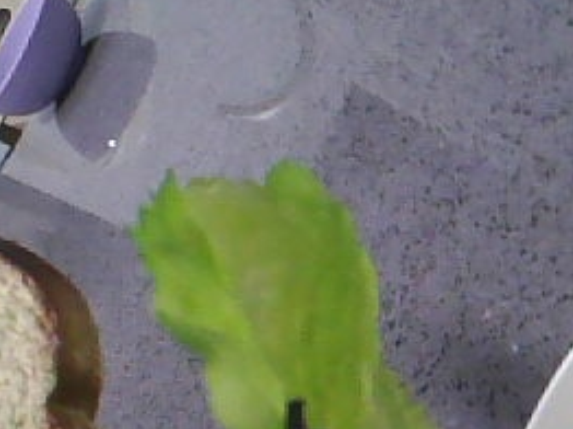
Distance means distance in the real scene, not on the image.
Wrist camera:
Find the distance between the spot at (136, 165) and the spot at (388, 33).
26.7 centimetres.
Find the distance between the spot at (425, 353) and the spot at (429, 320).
1.2 centimetres.
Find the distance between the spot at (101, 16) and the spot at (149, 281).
43.7 centimetres.
